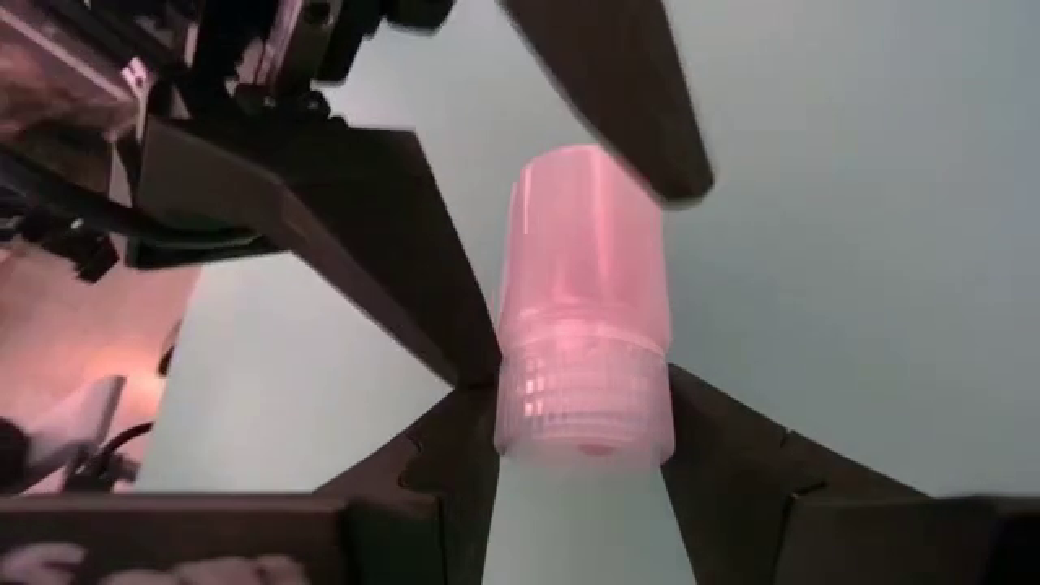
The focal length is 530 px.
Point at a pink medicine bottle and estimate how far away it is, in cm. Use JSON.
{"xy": [580, 278], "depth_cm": 9.6}
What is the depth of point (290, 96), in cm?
11.9
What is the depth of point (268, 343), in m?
0.290
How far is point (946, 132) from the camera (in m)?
0.137
